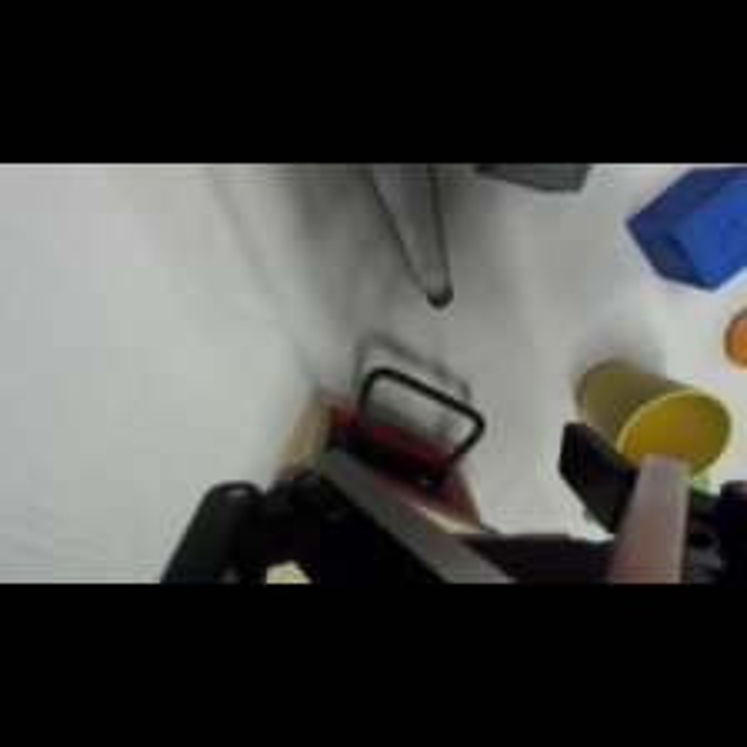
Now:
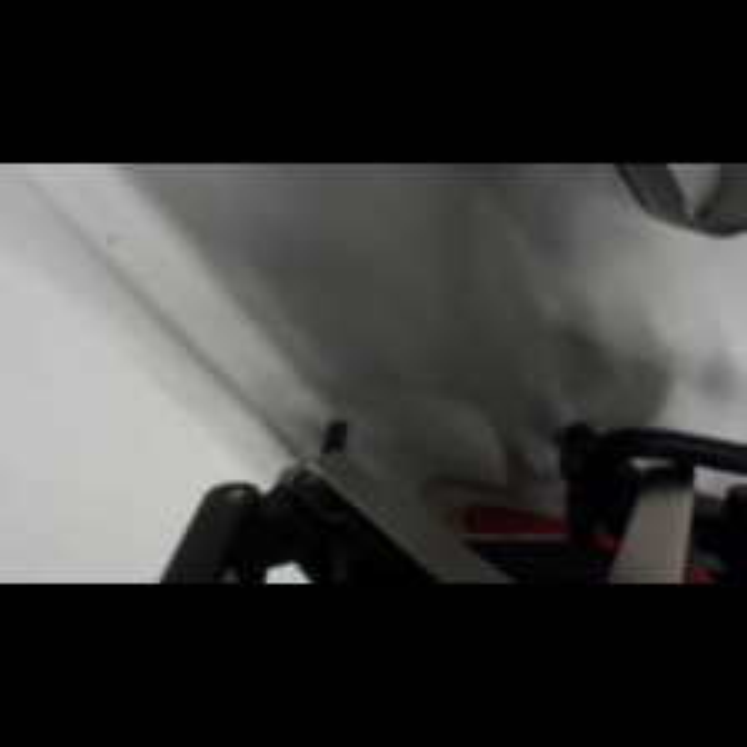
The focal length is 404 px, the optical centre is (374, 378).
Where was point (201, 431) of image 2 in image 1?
[214, 335]
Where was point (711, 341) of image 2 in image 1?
[441, 350]
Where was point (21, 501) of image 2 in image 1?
[97, 349]
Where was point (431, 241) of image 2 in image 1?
[341, 280]
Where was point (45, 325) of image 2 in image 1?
[159, 264]
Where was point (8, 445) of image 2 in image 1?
[107, 316]
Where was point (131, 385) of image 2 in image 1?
[189, 303]
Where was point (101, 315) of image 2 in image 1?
[189, 268]
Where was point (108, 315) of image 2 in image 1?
[192, 268]
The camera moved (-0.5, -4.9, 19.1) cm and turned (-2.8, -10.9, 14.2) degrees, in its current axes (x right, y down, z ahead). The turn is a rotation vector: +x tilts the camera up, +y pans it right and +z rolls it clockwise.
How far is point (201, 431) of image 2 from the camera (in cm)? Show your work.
Match in image 1: (214, 335)
Lens distortion: small
Without the rotation = (214, 335) rotated by (2.8, 10.9, -14.2) degrees = (289, 347)
Parallax in x = 289 - 201 = 88 px
Pixels from centre = 289 - 374 = -85 px
Depth = (focal length * move right - pixels from centre * move ahead) / parallax = (404 * (-0.5) - (-85) * 19.1) / 88 = (-202 - (-1623.5)) / 88 = 1421.5 / 88 = 16.2 cm
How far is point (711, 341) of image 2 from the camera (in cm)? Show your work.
Match in image 1: (441, 350)
Lens distortion: small
Without the rotation = (441, 350) rotated by (2.8, 10.9, -14.2) degrees = (511, 302)
Parallax in x = 511 - 711 = -200 px
Pixels from centre = 511 - 374 = 137 px
Depth = (focal length * move right - pixels from centre * move ahead) / parallax = (404 * (-0.5) - 137 * 19.1) / (-200) = (-202 - 2616.7) / (-200) = -2818.7 / (-200) = 14.1 cm
